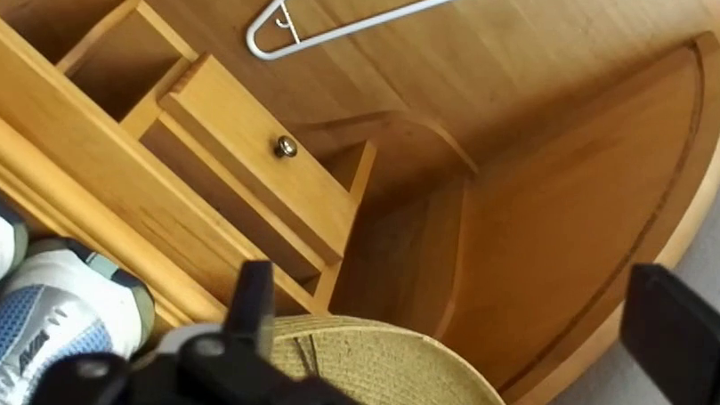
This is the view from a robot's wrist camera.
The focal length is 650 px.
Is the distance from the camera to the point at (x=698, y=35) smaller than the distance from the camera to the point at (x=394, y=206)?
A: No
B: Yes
B
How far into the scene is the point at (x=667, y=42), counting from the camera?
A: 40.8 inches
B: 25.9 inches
B
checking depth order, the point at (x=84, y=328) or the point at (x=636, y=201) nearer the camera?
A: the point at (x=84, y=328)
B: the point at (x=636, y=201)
A
